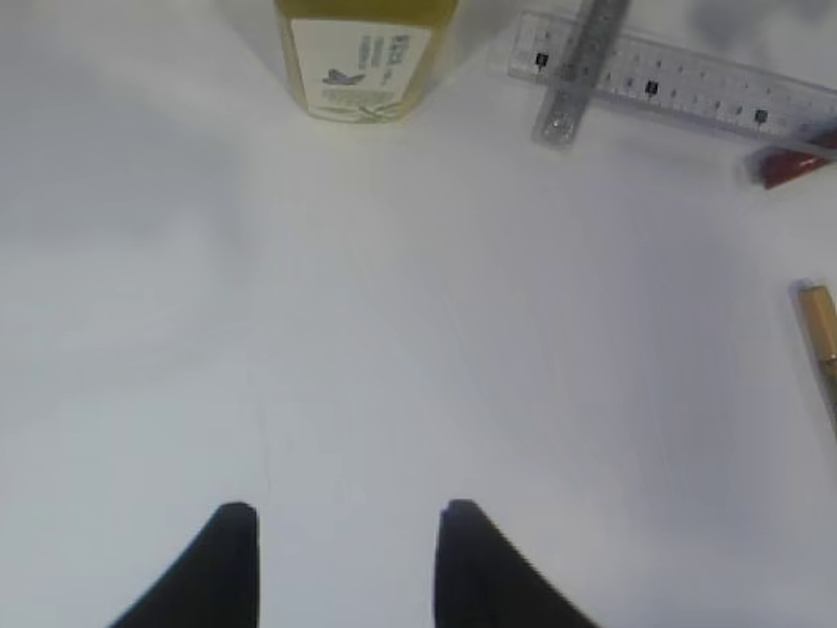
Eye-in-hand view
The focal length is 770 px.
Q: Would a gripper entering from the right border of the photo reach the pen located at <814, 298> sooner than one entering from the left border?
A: yes
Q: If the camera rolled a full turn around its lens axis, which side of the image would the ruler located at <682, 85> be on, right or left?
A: right
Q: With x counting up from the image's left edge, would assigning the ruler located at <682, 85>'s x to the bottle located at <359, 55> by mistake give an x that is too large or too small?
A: too large
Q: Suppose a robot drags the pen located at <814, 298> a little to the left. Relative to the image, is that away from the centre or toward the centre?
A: toward the centre
